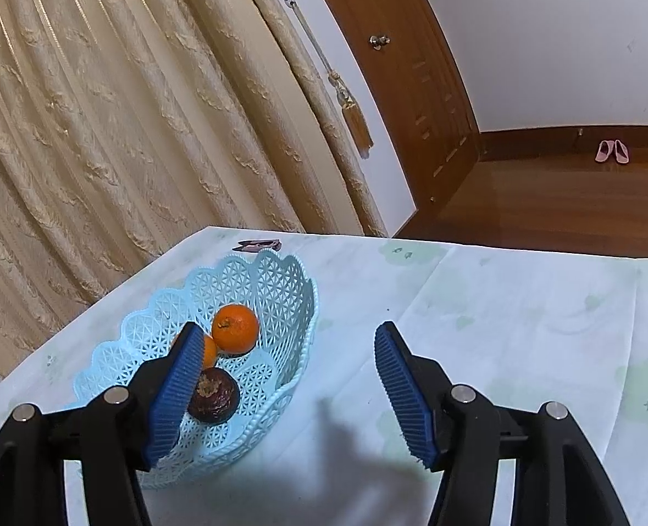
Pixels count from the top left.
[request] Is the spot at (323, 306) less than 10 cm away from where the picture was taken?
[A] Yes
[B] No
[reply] [B]
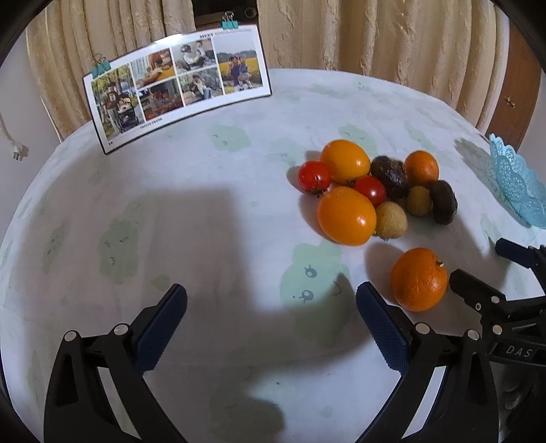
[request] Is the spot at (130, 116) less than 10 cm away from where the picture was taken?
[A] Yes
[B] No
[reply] [B]
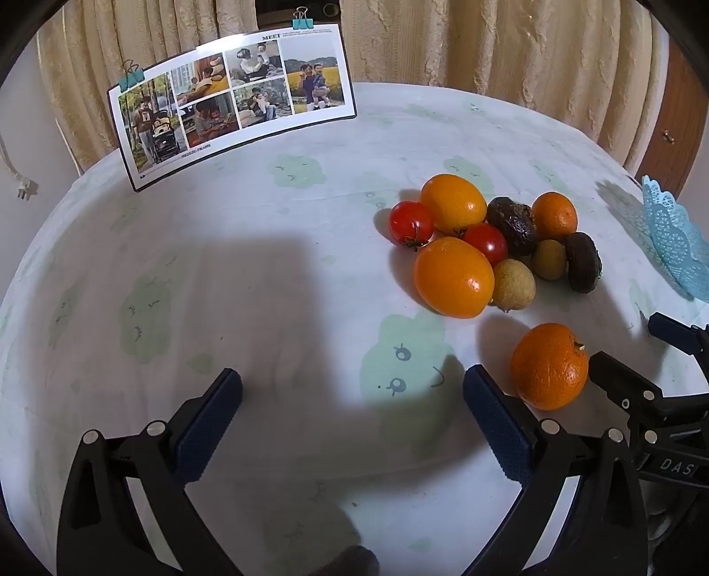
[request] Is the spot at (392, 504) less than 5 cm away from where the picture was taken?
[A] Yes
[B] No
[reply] [B]
